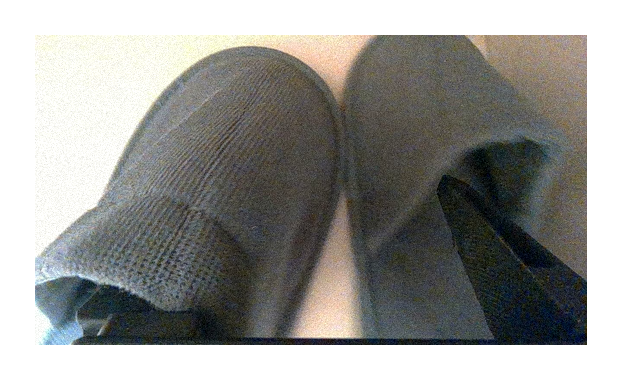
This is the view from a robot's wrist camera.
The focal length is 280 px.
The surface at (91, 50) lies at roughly 13.6 cm from the camera.
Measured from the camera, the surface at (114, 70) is 13.7 cm away.
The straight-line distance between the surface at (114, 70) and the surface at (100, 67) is 0.6 cm.
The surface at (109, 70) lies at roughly 13.7 cm from the camera.
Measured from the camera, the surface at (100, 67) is 13.6 cm away.
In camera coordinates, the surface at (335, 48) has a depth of 15.2 cm.
